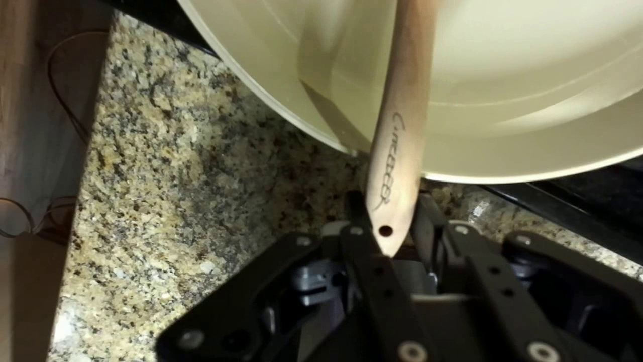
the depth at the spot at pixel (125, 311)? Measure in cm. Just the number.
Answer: 40.2
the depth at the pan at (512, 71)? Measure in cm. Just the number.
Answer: 18.9
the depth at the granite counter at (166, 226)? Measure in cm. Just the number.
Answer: 34.4
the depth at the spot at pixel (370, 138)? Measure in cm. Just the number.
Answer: 17.5
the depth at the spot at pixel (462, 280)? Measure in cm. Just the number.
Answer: 11.2
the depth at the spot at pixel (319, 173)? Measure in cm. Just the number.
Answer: 30.8
